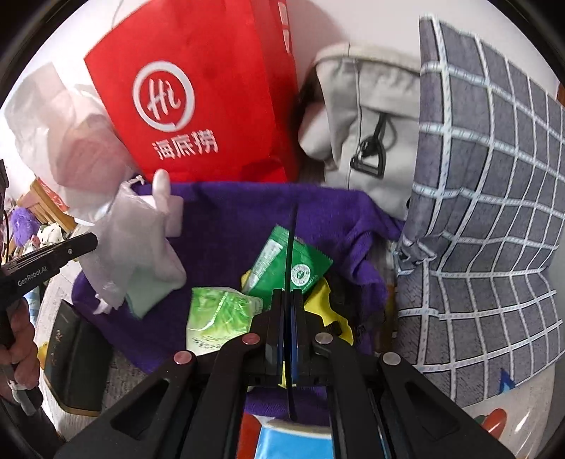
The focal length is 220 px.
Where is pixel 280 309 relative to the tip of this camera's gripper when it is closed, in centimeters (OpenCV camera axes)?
(-0.4, -0.4, -3.1)

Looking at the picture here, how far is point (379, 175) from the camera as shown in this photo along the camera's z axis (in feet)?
0.606

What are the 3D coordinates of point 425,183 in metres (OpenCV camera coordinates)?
(0.092, -0.038, 0.121)

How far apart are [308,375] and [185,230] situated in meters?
0.237

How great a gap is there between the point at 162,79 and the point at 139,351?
0.267m

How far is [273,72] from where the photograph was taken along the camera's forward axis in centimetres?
15.2

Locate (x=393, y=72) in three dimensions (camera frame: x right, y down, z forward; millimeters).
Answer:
(85, -134, 120)

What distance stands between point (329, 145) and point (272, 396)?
0.746 feet

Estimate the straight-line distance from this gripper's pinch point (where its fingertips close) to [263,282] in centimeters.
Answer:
4.0

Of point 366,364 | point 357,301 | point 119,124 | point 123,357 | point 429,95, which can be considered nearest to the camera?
point 366,364

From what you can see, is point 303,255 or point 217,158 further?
point 217,158

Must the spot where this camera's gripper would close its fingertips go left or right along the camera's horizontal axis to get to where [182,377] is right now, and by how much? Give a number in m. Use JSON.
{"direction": "left", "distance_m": 0.035}

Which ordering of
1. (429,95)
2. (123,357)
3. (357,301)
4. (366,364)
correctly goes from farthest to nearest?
(123,357)
(357,301)
(429,95)
(366,364)

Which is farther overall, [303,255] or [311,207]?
[311,207]

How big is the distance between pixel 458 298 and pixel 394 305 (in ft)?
0.217

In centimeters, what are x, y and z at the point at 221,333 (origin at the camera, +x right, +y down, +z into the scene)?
(-4.6, 6.5, 13.7)

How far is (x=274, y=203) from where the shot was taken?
23.3 centimetres

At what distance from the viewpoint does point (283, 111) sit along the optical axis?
0.189 meters

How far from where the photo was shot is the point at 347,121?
0.582 feet

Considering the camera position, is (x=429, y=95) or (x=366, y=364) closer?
(x=366, y=364)

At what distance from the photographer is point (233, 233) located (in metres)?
0.236

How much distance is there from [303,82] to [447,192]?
205 millimetres

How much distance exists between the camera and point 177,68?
0.440 ft

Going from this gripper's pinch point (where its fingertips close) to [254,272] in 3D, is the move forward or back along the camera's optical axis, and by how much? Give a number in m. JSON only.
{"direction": "forward", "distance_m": 0.043}

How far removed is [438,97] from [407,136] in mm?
66

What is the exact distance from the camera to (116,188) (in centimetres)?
26.2

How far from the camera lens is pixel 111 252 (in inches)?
6.23
